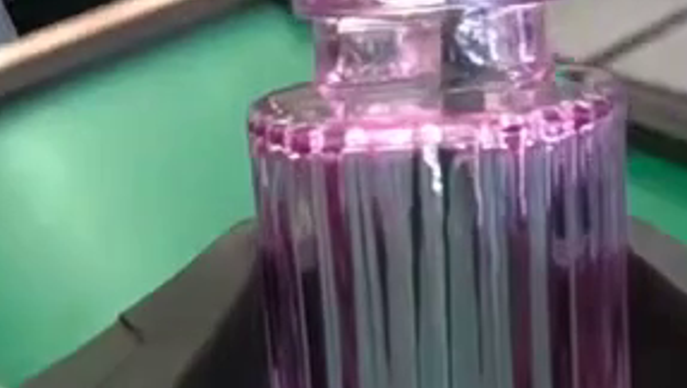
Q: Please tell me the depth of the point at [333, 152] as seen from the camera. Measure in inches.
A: 3.2
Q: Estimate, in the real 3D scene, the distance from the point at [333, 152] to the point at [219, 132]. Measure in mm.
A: 428
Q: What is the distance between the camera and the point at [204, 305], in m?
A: 0.078
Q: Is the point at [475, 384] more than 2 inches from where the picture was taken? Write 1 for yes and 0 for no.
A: 1
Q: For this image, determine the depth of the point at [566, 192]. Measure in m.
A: 0.081
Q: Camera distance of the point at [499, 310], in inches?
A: 3.2
